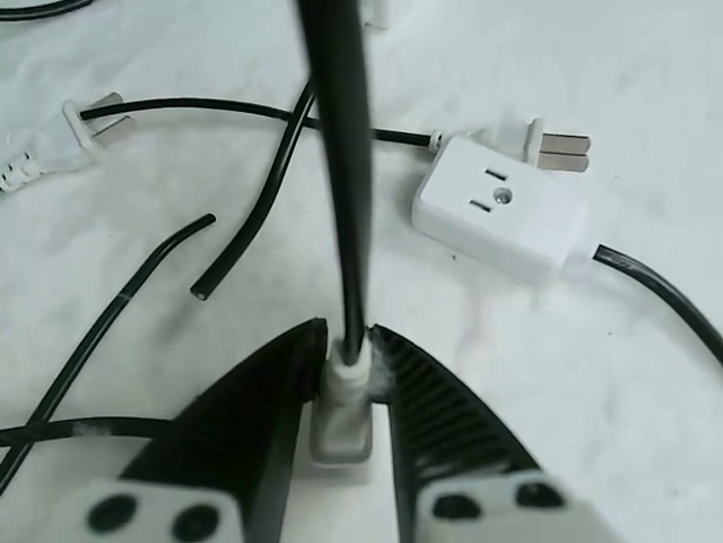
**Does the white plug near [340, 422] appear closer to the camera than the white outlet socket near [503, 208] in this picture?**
Yes.

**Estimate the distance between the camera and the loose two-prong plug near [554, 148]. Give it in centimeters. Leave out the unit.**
17.4

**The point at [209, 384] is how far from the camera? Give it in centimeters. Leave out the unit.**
15.4

